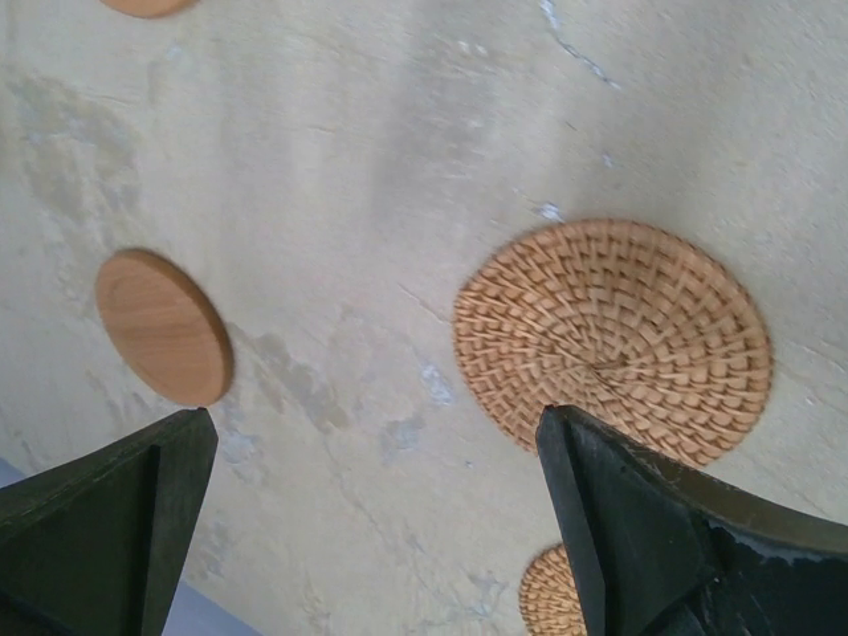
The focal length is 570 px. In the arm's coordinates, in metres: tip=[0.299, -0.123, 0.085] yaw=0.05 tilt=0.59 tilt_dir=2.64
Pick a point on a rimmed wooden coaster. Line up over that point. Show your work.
Rimmed wooden coaster: at (159, 317)
Spot straight below the gripper: (481, 309)
Offset right in the picture ~ -0.166 m
Offset up in the picture ~ -0.047 m
Picture right, in the arm's axes = (cos(yaw), sin(yaw)) = (cos(0.05), sin(0.05)) = (0.999, 0.050)
Picture up, in the arm's axes = (-sin(yaw), cos(yaw)) = (-0.050, 0.999)
Move = offset right * picture right + offset up * picture up = -0.166 * (0.999, 0.050) + (-0.047) * (-0.050, 0.999) = (-0.163, -0.055) m
Target = tip + move = (0.299, -0.123) + (-0.163, -0.055) = (0.136, -0.178) m
Length of the move = sqrt((-0.163)**2 + (-0.055)**2) = 0.172 m
Lined up to begin with (within 0.02 m)? 0.172 >= 0.02, so no
